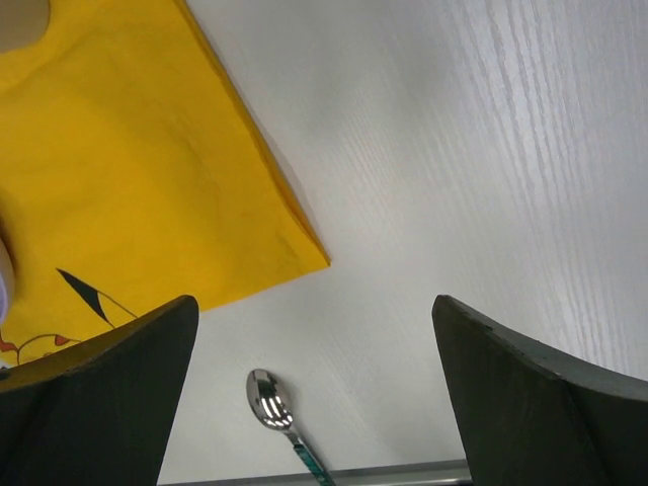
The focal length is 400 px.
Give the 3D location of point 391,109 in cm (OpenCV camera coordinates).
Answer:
(3.6, -7.2, 21.0)

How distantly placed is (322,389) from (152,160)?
23.0cm

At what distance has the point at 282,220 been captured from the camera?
10.11 inches

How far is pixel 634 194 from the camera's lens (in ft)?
0.691

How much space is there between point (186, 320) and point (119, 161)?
0.167 metres

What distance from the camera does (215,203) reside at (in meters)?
0.259

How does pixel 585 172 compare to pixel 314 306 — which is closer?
pixel 585 172

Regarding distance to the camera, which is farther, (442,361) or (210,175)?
(210,175)

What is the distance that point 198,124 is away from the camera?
0.760ft

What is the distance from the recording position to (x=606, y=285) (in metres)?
0.242

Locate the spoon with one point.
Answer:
(268,398)

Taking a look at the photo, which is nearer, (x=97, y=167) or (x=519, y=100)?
(x=519, y=100)

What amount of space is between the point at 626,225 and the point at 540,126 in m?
0.080

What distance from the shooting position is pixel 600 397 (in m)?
0.062

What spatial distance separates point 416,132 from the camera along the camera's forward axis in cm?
21.4

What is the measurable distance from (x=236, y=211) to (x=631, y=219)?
0.232 meters

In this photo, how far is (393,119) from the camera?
0.697ft

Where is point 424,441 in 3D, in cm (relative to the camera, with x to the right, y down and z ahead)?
(9.3, 17.9, 36.1)
